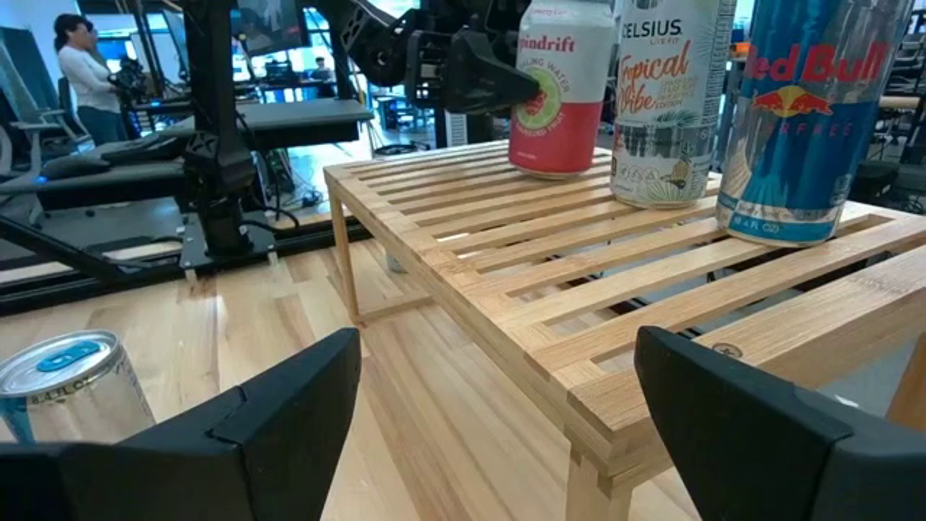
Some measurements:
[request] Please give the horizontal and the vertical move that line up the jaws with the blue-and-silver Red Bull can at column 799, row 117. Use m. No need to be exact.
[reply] Just 0.13 meters to the right and 0.05 meters up.
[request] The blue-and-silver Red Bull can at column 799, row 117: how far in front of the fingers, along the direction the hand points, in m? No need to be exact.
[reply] About 0.11 meters, forward only.
